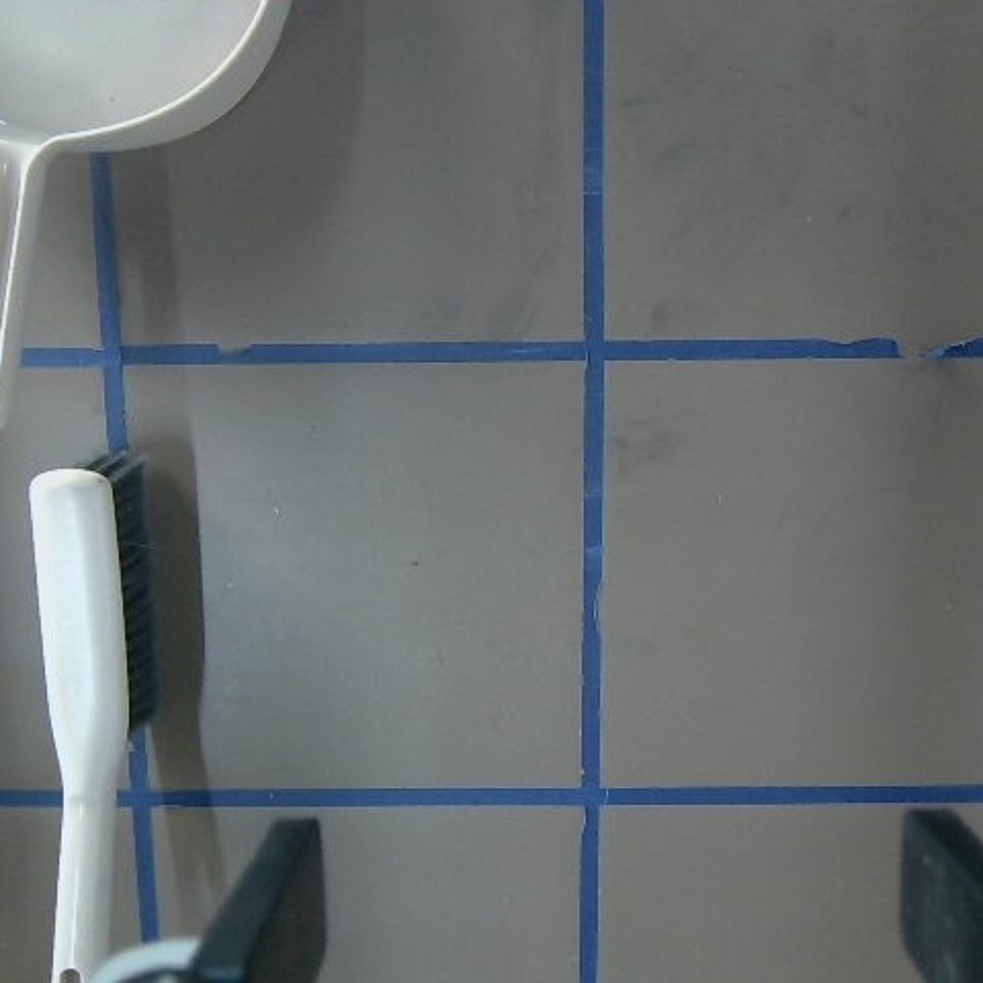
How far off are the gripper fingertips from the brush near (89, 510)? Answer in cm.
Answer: 35.5 cm
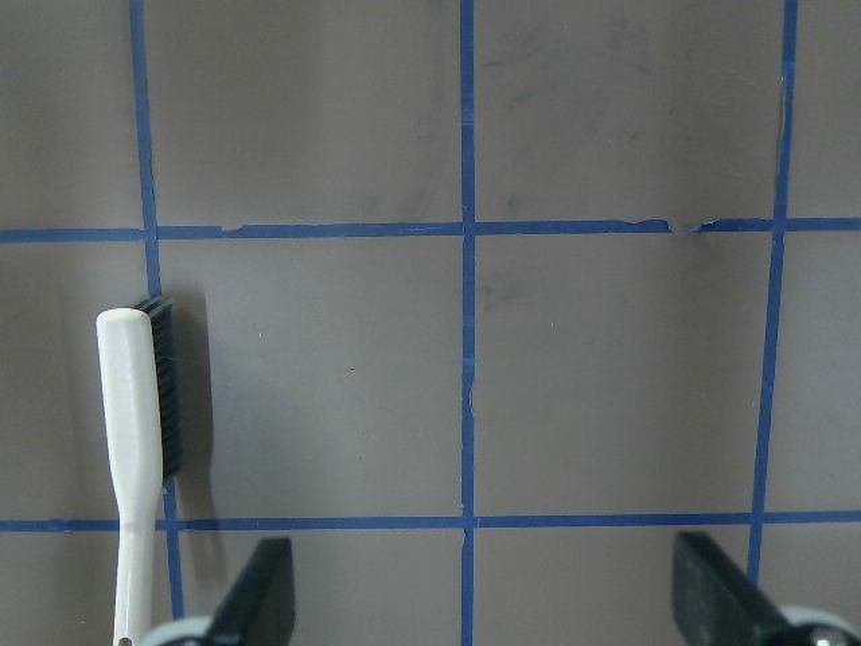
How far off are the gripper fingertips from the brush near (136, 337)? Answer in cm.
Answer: 35.4 cm
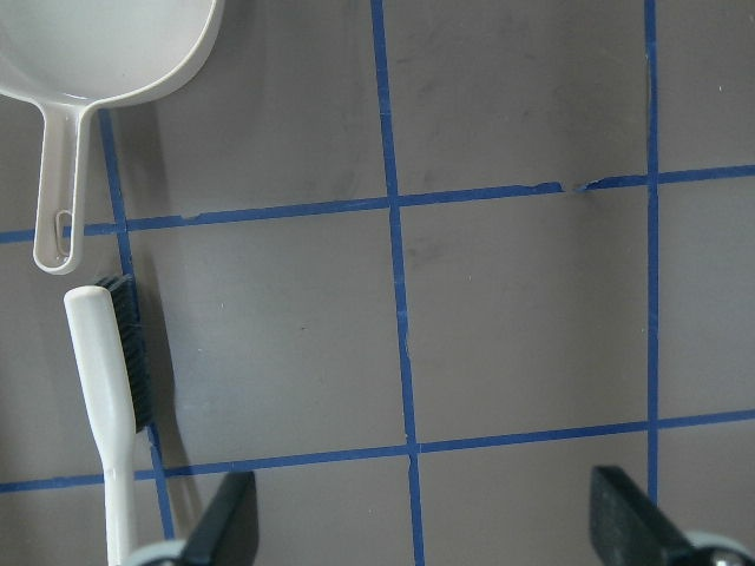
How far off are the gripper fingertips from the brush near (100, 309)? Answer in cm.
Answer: 36.9 cm
